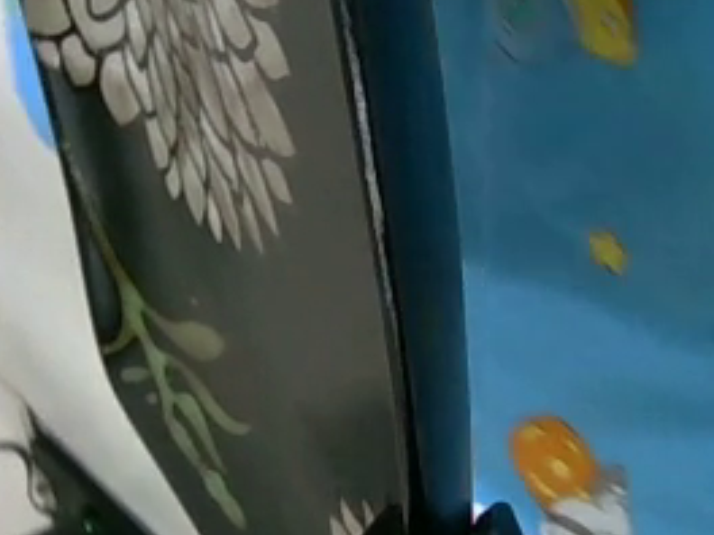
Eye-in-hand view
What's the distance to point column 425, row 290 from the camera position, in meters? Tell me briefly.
From the lens, point column 425, row 290 is about 0.123 meters away.

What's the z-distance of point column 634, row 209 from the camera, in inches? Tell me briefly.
The z-distance from the camera to point column 634, row 209 is 8.8 inches.

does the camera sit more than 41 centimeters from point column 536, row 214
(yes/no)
no

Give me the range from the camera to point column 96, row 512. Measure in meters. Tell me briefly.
In camera coordinates, point column 96, row 512 has a depth of 0.646 meters.

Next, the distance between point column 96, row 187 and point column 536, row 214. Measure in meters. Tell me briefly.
distance from point column 96, row 187 to point column 536, row 214 is roughly 0.104 meters

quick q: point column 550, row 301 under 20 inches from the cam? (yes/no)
yes

